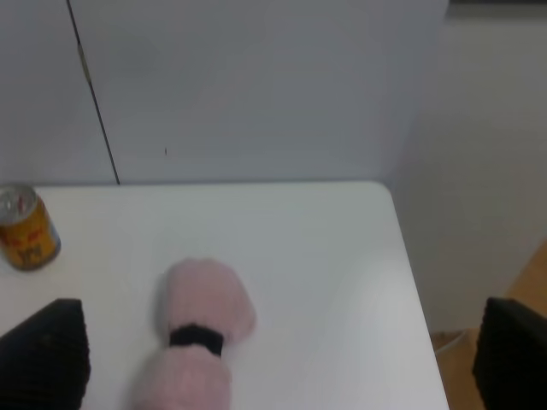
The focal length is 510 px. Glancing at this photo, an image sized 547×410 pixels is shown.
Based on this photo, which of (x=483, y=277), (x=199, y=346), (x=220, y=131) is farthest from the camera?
(x=483, y=277)

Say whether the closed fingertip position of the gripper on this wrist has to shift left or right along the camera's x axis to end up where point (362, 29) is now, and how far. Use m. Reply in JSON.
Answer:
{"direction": "right", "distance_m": 0.093}

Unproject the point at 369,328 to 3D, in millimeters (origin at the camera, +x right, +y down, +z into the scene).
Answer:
(115, 141, 604)

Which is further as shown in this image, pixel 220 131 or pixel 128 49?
pixel 220 131

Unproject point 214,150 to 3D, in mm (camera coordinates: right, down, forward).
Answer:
(-75, -76, 686)

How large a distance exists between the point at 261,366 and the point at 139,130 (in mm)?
323

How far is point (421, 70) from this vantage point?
0.605m

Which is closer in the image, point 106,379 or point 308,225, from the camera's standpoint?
point 106,379

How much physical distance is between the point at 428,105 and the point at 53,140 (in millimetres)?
485

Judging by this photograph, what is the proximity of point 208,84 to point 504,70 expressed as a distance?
0.363 meters

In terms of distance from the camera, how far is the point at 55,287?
2.031 feet

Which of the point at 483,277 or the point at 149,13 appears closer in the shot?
the point at 149,13

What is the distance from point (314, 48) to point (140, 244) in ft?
1.067

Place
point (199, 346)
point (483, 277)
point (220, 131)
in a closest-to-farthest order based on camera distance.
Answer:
point (199, 346) < point (220, 131) < point (483, 277)

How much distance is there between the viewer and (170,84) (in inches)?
23.35

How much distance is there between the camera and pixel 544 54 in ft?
2.066

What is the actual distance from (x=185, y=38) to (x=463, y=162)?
1.487 feet

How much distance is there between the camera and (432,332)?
1.292 metres

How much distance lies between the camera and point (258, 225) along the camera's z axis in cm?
69.5

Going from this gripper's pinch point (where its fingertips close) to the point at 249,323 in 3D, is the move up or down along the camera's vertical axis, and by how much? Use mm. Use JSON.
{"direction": "down", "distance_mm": 99}

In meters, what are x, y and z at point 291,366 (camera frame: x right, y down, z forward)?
(0.022, 0.174, 0.571)

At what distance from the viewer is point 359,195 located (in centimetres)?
73.8

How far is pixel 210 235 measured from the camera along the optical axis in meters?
0.679

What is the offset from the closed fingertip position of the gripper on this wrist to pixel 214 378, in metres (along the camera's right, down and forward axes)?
(-0.059, 0.133, 0.377)

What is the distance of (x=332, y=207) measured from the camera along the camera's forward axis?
0.721m

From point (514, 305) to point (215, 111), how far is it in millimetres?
549

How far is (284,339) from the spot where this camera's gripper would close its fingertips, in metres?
0.485
